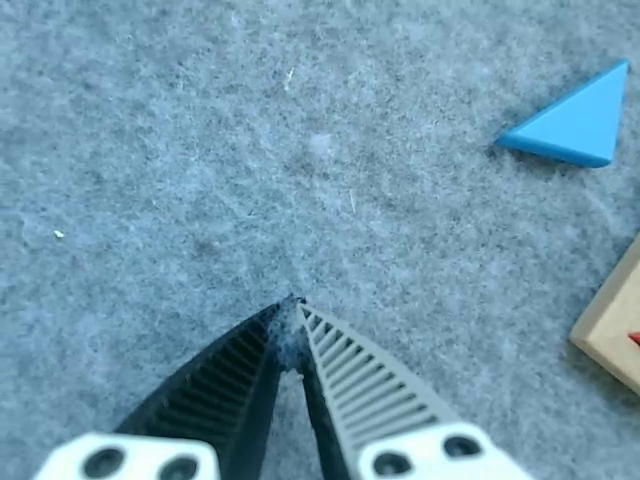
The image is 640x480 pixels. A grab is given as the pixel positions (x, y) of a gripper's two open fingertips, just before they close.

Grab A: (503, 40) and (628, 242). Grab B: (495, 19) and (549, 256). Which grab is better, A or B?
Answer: A

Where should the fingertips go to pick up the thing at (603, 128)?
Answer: [[532, 72], [614, 201]]

